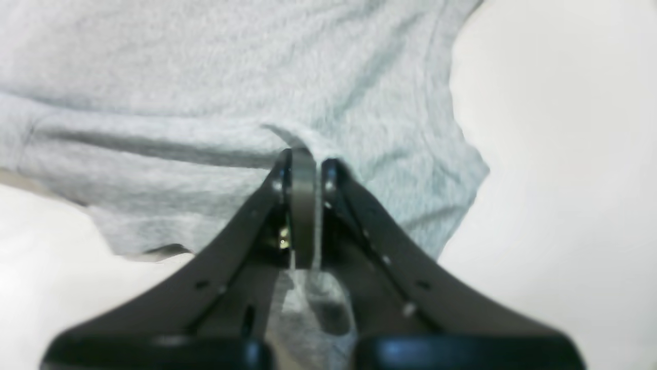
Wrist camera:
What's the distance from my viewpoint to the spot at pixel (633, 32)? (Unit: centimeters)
About 23.3 cm from the camera.
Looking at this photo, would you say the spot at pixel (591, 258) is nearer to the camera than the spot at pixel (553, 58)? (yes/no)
yes
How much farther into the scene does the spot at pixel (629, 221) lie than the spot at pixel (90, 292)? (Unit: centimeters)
About 2.7 cm.
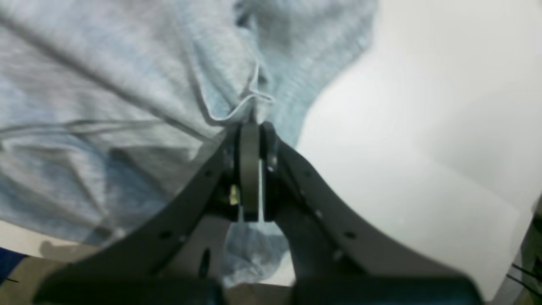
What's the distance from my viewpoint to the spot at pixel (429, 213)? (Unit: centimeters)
About 23.8 cm from the camera.
